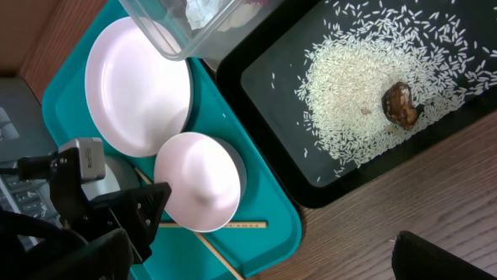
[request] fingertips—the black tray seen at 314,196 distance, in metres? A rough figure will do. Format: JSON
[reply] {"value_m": 0.22}
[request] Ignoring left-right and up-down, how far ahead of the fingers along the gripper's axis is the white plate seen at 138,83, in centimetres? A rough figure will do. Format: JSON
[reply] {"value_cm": 31}
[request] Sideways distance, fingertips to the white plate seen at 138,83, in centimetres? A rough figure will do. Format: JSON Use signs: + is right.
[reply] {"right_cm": -18}
